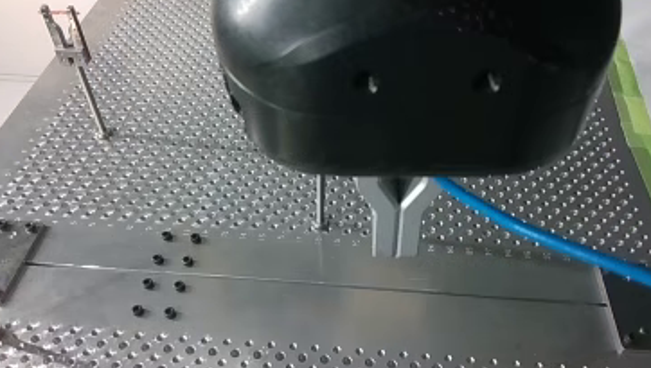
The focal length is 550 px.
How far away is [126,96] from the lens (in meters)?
0.755

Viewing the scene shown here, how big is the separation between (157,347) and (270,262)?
0.432 ft

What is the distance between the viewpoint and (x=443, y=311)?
51.4cm

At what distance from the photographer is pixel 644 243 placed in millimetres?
570

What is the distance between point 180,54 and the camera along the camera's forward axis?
825mm

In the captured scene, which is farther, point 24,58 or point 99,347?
point 24,58

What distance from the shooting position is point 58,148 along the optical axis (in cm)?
68.1

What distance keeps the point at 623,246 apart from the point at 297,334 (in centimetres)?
35.6

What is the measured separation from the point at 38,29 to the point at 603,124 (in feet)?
5.607

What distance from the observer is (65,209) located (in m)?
0.609

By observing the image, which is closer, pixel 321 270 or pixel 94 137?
pixel 321 270

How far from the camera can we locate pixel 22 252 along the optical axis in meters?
0.564

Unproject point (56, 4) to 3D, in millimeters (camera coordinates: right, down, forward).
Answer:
(-807, -539, 1716)

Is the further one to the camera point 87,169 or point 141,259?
point 87,169

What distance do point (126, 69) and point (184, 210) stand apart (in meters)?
0.298

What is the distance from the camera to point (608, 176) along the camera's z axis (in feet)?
2.102

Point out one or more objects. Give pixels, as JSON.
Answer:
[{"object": "blue cable", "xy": [561, 245]}]

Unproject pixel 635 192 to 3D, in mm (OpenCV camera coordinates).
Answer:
(360, 10, 621)
